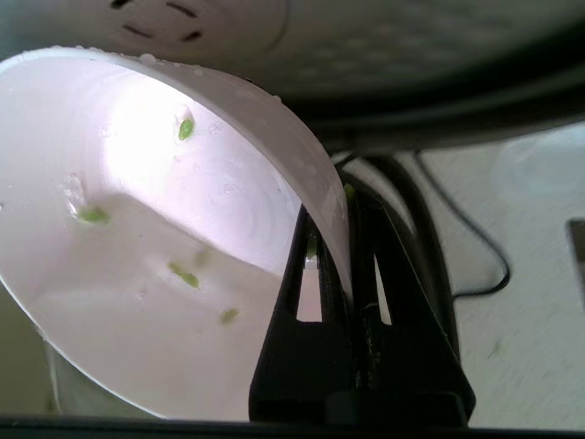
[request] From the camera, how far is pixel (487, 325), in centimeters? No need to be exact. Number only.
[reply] 37
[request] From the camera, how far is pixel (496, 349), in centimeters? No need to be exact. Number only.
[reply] 37
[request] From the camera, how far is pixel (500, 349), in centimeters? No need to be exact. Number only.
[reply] 37
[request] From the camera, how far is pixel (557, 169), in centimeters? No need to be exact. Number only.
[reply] 43
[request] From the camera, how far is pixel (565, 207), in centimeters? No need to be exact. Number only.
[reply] 42
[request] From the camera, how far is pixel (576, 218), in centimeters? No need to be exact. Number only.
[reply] 42
